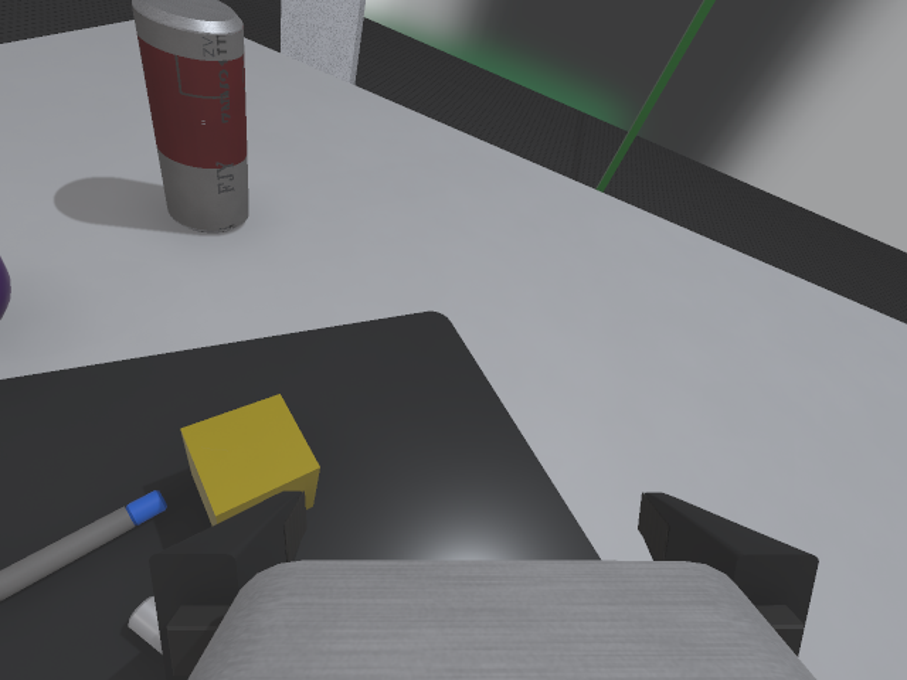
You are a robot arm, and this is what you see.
Q: The can at (197,108) vs the cube at (248,458), closer to tool tip?
A: The cube.
Q: How far must the arm move sideways so the gripper is aligned with the point at (21,214)? Use centimeters.
A: Left 27.6 cm.
Q: How do I reposition the tool tip sideways and up or down so it's aimed at the point at (600,228)? Use centimeters.
A: Right 16.7 cm, then up 9.3 cm.
Q: Please find the distance between the point at (301,165) and the gripper's fingertips. Use centimeters.
A: 38.2 cm.
